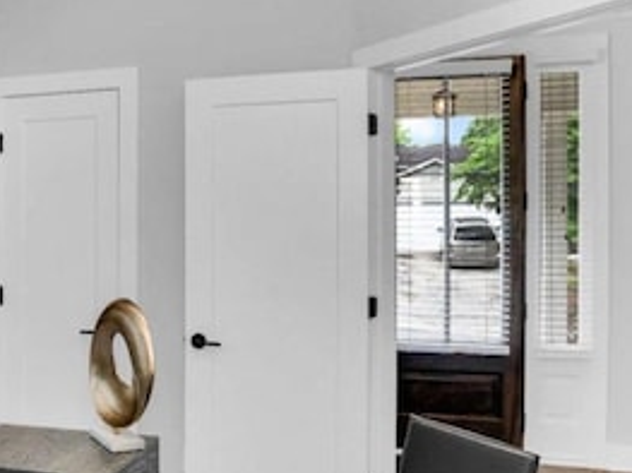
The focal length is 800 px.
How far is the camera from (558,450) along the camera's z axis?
207 inches

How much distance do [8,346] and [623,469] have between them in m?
3.64

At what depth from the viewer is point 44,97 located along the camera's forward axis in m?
3.81

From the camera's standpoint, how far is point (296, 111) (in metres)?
3.49

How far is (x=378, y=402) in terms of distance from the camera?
357cm

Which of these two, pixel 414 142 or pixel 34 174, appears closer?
pixel 34 174

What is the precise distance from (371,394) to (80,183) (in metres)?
1.66

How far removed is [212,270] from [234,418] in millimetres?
661

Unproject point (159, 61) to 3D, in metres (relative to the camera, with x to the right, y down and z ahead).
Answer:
(-0.75, -0.83, 3.75)

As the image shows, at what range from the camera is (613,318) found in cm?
523

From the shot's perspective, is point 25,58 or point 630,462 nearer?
point 25,58

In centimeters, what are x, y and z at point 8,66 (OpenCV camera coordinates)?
(-155, -87, 384)

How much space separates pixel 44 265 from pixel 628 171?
3.45m

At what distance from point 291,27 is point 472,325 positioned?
252 cm

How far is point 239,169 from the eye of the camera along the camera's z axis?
11.6ft

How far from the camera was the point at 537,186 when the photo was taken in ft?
17.4

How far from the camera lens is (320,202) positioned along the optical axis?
3.48 m

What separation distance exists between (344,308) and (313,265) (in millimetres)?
221

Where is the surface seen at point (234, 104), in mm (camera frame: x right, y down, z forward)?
(-368, -578, 3517)

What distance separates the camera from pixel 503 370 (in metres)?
5.17

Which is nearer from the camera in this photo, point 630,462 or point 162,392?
point 162,392
